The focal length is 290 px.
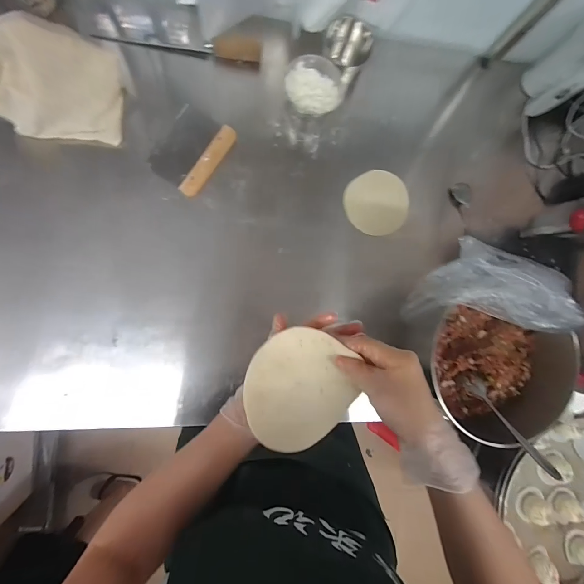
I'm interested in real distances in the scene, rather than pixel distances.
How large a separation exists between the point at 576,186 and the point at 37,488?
1.829m

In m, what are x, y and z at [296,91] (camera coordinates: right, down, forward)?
(0.008, -0.392, 0.575)

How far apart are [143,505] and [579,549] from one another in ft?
3.960

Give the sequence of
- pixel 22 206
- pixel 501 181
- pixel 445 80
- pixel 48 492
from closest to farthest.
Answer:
1. pixel 22 206
2. pixel 501 181
3. pixel 445 80
4. pixel 48 492

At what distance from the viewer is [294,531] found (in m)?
0.270

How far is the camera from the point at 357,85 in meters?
0.773

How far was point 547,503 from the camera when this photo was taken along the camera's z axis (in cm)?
83.3

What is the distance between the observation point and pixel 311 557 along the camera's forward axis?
0.809ft

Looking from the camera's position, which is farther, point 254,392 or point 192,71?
point 192,71

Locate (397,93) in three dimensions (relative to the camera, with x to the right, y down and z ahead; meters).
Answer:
(0.285, -0.538, 0.795)

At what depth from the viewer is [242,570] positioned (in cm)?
22.2

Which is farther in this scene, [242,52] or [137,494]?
[242,52]

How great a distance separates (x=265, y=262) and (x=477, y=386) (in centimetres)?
45.3

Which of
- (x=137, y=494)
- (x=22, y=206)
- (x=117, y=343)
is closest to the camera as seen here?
(x=137, y=494)

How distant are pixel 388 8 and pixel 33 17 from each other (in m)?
0.591

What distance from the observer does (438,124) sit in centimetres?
83.4

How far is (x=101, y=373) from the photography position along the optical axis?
51.4 centimetres

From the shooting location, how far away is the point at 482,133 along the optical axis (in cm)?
77.7

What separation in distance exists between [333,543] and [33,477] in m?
1.271

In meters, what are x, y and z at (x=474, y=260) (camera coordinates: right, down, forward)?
(0.261, -0.045, 0.419)

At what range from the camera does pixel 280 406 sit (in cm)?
31.6

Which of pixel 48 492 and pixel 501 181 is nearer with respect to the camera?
pixel 501 181

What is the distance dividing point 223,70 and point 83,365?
0.622 metres
